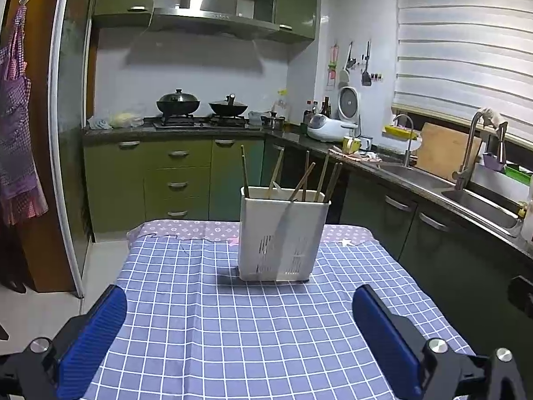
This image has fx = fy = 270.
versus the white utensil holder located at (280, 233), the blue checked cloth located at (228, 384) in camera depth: closer
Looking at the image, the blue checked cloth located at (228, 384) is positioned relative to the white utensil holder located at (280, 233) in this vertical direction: down.
